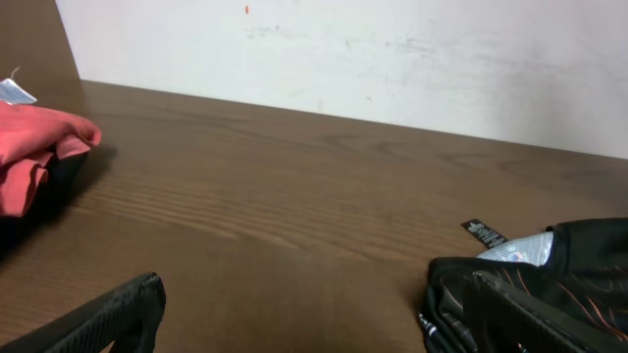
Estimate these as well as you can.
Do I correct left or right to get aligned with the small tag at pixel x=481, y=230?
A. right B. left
A
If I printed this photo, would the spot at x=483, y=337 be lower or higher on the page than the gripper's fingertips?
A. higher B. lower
B
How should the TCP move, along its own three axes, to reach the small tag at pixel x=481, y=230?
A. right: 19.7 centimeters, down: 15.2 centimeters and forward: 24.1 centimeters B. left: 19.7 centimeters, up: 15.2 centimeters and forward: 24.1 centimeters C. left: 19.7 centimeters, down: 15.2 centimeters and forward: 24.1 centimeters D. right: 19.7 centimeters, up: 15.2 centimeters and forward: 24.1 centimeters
A
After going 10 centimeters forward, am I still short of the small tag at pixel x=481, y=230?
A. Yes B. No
A
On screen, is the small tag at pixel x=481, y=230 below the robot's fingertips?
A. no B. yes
A
